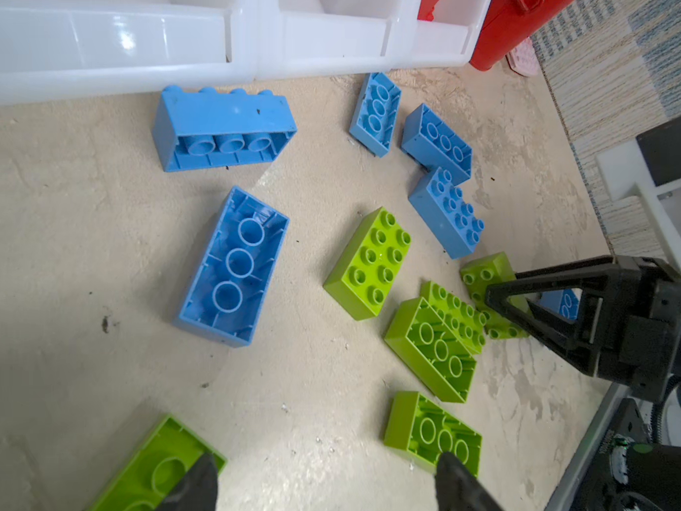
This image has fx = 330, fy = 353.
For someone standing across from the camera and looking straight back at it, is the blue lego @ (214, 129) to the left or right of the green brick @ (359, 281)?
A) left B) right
B
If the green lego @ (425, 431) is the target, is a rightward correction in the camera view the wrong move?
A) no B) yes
A
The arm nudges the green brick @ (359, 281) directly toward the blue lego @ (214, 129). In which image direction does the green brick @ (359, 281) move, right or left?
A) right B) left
B
